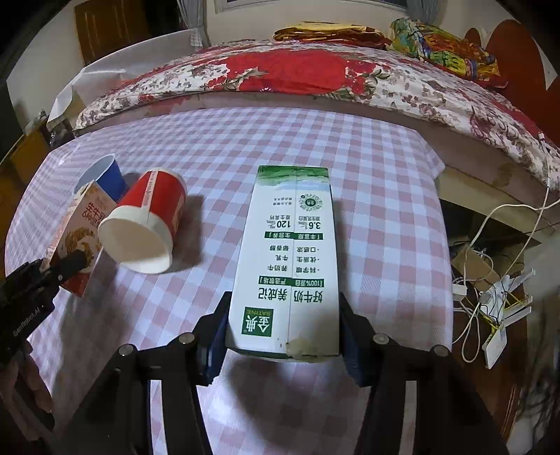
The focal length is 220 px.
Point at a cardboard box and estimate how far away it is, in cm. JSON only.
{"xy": [284, 299], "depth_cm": 9.8}
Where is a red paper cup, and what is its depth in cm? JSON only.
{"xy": [137, 234], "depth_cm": 12.9}
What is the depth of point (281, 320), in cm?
9.3
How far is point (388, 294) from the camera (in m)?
0.138
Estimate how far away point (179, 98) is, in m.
0.373
